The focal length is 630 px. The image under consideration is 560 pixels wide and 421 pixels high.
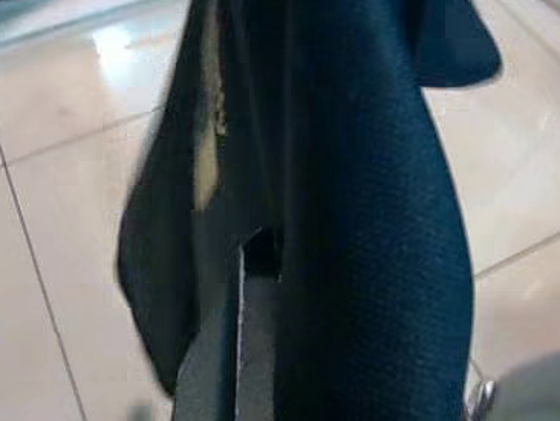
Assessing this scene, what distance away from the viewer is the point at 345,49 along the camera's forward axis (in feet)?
0.231

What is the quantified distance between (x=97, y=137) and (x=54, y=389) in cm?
45.7

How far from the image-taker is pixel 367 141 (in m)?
0.068

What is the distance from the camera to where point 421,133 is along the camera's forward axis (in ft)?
0.227

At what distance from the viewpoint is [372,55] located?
0.069 meters

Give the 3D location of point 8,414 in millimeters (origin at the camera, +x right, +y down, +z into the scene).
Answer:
(-371, 277, 852)

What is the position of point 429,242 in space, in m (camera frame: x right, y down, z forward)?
(0.016, 0.003, 0.067)

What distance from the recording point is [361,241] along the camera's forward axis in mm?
67

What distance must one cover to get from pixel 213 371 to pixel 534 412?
62.6cm

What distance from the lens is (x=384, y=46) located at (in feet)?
0.229

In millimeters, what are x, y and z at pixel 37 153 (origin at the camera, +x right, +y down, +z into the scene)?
(-438, -102, 1097)

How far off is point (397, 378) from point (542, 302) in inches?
38.49

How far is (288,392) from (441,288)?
21 millimetres

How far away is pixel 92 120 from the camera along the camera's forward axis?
1.138 meters

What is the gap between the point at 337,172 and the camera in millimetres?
69

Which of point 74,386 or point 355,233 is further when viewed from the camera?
point 74,386

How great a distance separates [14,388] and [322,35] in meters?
0.922

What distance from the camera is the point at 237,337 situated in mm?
78
